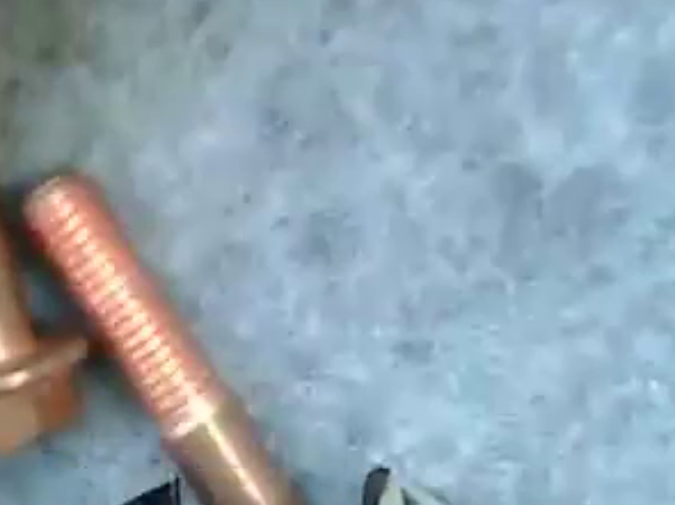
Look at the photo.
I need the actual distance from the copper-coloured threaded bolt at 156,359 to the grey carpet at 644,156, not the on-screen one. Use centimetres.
5.3
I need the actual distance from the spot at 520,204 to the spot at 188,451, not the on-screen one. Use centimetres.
4.3
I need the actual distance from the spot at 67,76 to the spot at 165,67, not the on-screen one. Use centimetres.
1.0
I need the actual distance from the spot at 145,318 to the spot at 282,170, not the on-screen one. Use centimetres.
2.1
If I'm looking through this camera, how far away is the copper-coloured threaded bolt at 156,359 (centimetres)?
10.6
